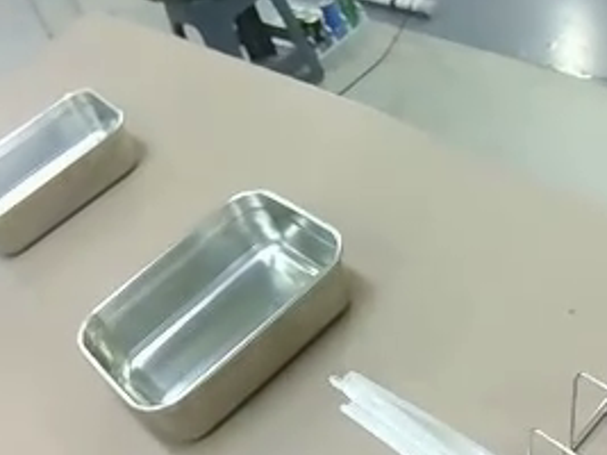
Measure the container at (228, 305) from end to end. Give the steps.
Actual size ≈ 19.0 cm
Endpoints: (121, 399), (319, 221)
Size in pixels = sqrt((319 - 121)^2 + (399 - 221)^2) = 266 px
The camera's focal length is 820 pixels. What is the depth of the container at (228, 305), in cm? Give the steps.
Depth = focal length * actual size / size in pixels = 820 * 19.0 / 266 = 58.6 cm
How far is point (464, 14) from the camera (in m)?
2.491
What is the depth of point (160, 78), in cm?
92.6
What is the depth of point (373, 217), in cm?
64.8
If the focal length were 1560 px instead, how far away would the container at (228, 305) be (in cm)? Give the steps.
Depth = focal length * actual size / size in pixels = 1560 * 19.0 / 266 = 111.4 cm
